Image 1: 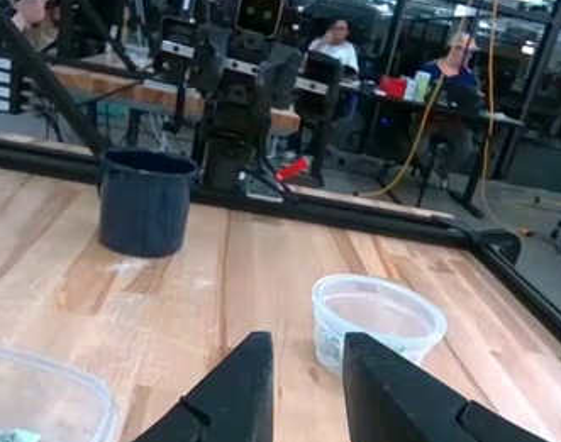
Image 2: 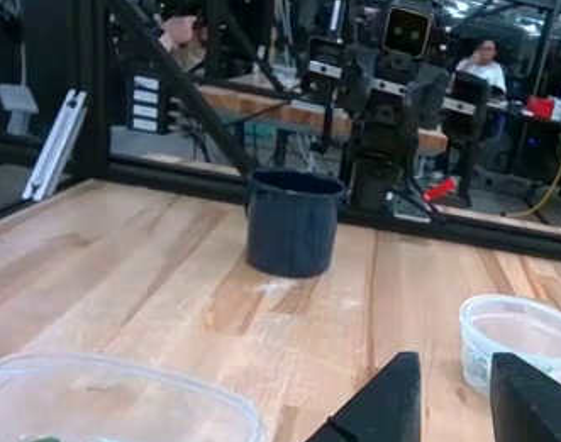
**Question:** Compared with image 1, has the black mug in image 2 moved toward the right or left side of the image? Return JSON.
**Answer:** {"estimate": "right"}

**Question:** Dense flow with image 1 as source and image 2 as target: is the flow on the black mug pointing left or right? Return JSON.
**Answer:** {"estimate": "right"}

